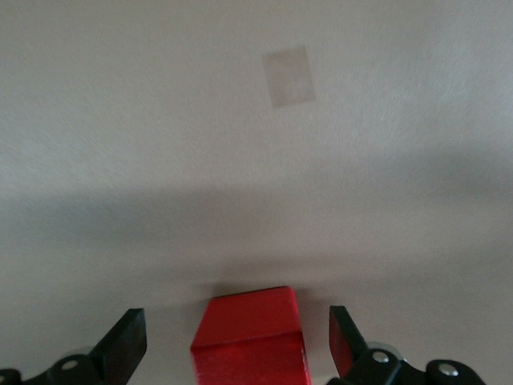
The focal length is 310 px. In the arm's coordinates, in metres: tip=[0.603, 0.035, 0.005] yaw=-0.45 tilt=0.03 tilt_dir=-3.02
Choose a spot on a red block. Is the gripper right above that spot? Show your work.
Red block: at (250, 337)
Where the gripper would land: (239, 313)
Gap right in the picture ≈ 0.007 m
Gap up in the picture ≈ 0.006 m, after correcting for the viewing angle (in raw pixels, the point is below the landing spot)
Picture right, in the arm's axes = (cos(yaw), sin(yaw)) = (cos(-0.45), sin(-0.45)) = (0.900, -0.435)
Picture up, in the arm's axes = (-sin(yaw), cos(yaw)) = (0.435, 0.900)
Move = gap right × picture right + gap up × picture up = 0.007 × (0.900, -0.435) + 0.006 × (0.435, 0.900) = (0.009, 0.002) m
New position = tip + move = (0.603, 0.035) + (0.009, 0.002) = (0.612, 0.037) m
Length of the move = √(0.009² + 0.002²) = 0.009 m
Lined up (within 0.02 m)? 0.009 < 0.02, so yes
